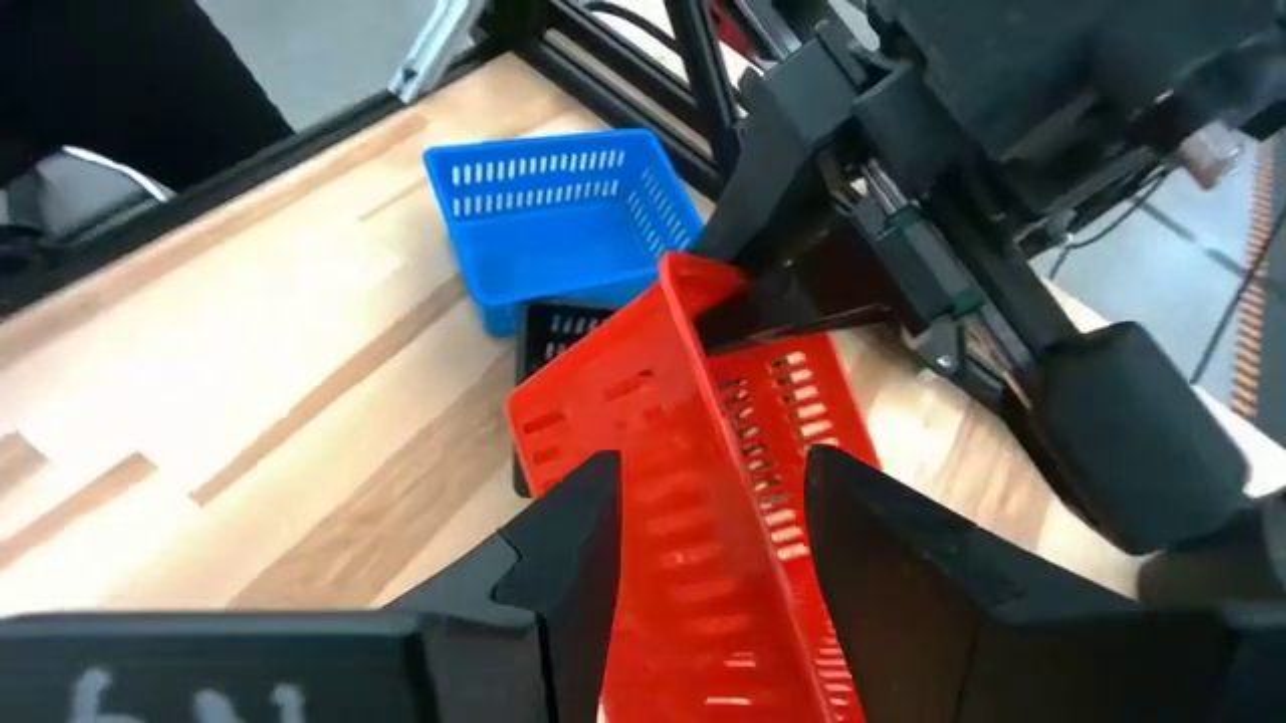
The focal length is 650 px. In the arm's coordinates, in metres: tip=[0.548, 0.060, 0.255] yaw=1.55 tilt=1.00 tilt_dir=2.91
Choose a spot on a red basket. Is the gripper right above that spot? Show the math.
Red basket: at (726, 653)
Going straight down, the gripper lands at: (653, 534)
Error right in the picture: about 0.016 m
Error up in the picture: about -0.021 m
Picture right, in the arm's axes = (cos(yaw), sin(yaw)) = (cos(1.55), sin(1.55)) = (0.021, 1.000)
Picture up, in the arm's axes = (-sin(yaw), cos(yaw)) = (-1.000, 0.021)
Move = error right * picture right + error up * picture up = 0.016 * (0.021, 1.000) + (-0.021) * (-1.000, 0.021) = (0.021, 0.016) m
Target = tip + move = (0.548, 0.060) + (0.021, 0.016) = (0.569, 0.076) m
Length of the move = sqrt(0.021^2 + 0.016^2) = 0.026 m
Lined up (within 0.02 m)? 0.026 >= 0.02, so no
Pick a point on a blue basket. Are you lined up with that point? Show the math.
Blue basket: at (569, 209)
Going straight down, the gripper lands at: (653, 534)
Error right in the picture: about 0.003 m
Error up in the picture: about 0.303 m
Picture right, in the arm's axes = (cos(yaw), sin(yaw)) = (cos(1.55), sin(1.55)) = (0.021, 1.000)
Picture up, in the arm's axes = (-sin(yaw), cos(yaw)) = (-1.000, 0.021)
Move = error right * picture right + error up * picture up = 0.003 * (0.021, 1.000) + 0.303 * (-1.000, 0.021) = (-0.303, 0.009) m
Target = tip + move = (0.548, 0.060) + (-0.303, 0.009) = (0.245, 0.069) m
Length of the move = sqrt((-0.303)^2 + 0.009^2) = 0.303 m
Lined up (within 0.02 m)? 0.303 >= 0.02, so no
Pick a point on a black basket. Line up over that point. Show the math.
Black basket: at (555, 322)
Going straight down, the gripper lands at: (653, 534)
Error right in the picture: about -0.002 m
Error up in the picture: about 0.179 m
Picture right, in the arm's axes = (cos(yaw), sin(yaw)) = (cos(1.55), sin(1.55)) = (0.021, 1.000)
Picture up, in the arm's axes = (-sin(yaw), cos(yaw)) = (-1.000, 0.021)
Move = error right * picture right + error up * picture up = -0.002 * (0.021, 1.000) + 0.179 * (-1.000, 0.021) = (-0.179, 0.002) m
Target = tip + move = (0.548, 0.060) + (-0.179, 0.002) = (0.369, 0.062) m
Length of the move = sqrt((-0.179)^2 + 0.002^2) = 0.179 m
Lined up before the move (within 0.02 m)? 0.179 >= 0.02, so no
